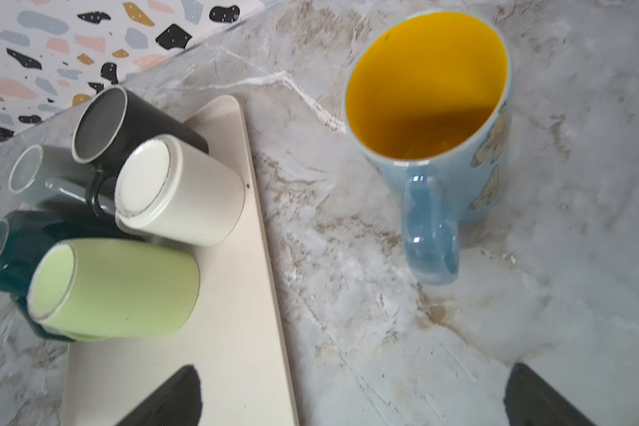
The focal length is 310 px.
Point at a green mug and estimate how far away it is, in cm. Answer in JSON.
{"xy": [107, 287], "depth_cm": 24.7}
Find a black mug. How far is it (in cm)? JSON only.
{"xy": [120, 121], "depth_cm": 28.6}
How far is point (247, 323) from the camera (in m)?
0.283
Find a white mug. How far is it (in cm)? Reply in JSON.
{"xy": [179, 191], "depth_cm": 26.2}
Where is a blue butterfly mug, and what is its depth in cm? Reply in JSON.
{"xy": [427, 86], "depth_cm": 21.0}
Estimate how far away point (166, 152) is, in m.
0.269
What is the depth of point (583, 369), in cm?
18.6
